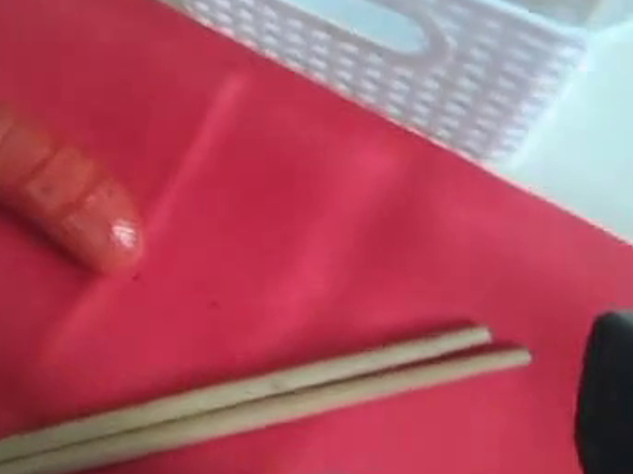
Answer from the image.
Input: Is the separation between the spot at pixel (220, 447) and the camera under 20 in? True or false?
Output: True.
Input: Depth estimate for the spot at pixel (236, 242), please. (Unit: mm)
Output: 273 mm.
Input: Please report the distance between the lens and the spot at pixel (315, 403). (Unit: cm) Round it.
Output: 26 cm.
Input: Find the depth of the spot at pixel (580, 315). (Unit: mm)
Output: 270 mm.
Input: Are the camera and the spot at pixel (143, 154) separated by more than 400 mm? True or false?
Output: False.
